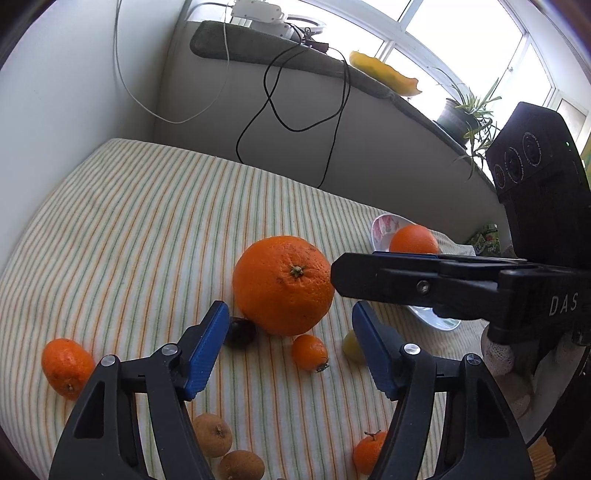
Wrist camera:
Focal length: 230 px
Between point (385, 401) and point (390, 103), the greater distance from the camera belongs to point (390, 103).
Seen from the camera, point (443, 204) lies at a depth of 62.9 centimeters.
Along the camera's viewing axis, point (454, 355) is 21.5 centimeters out.
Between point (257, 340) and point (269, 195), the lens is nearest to point (257, 340).
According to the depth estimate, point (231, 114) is 40.6 centimeters from the camera.
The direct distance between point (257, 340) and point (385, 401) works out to 12.6 centimeters.
